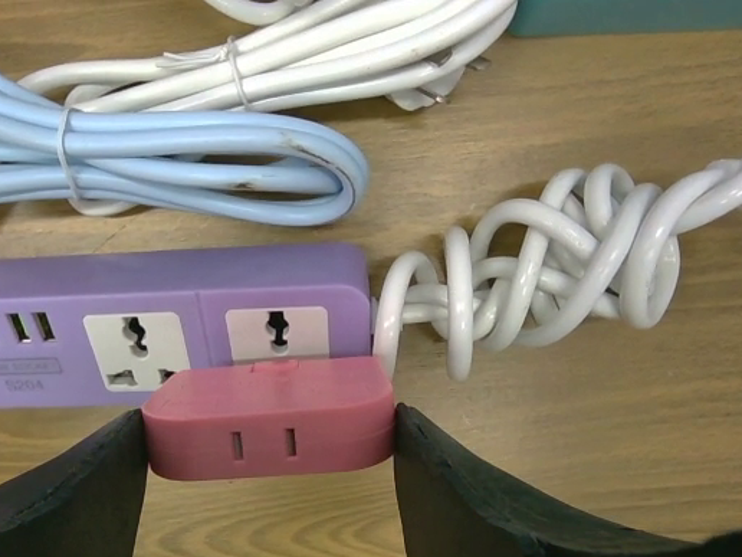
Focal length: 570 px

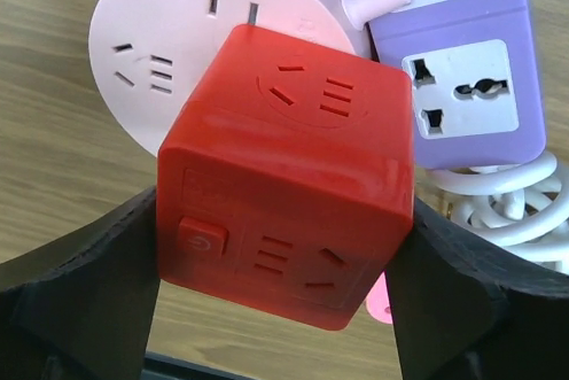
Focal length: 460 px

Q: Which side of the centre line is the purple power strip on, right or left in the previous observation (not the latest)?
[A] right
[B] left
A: [B] left
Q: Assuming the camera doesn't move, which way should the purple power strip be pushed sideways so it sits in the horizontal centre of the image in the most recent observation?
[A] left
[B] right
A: [A] left
